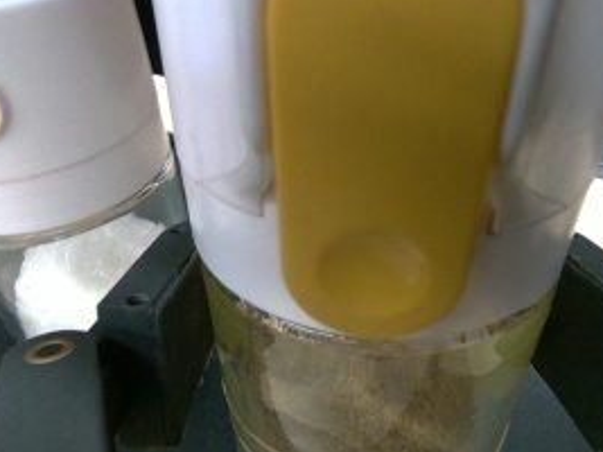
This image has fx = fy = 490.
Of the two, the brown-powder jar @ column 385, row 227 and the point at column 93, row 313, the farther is the point at column 93, row 313.
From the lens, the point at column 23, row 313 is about 13.8 cm away.
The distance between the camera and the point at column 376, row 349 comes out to 5.3 cm.
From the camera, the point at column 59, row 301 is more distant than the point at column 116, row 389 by 6.7 cm.
